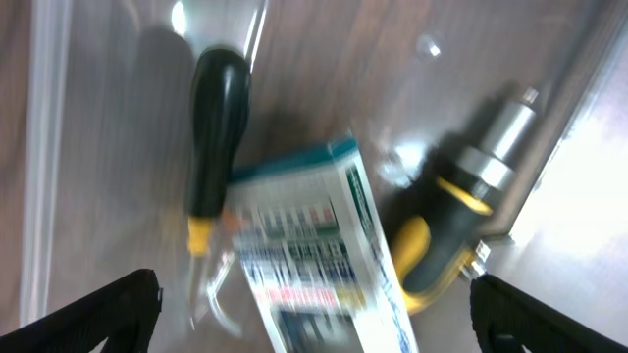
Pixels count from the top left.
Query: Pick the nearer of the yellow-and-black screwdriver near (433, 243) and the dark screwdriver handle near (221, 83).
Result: The dark screwdriver handle.
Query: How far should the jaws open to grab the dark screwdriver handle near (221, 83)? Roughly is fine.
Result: About 0.02 m.
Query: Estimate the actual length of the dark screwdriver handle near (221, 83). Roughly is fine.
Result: About 0.07 m.
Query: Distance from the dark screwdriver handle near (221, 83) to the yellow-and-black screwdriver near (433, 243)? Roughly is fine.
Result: About 0.11 m.
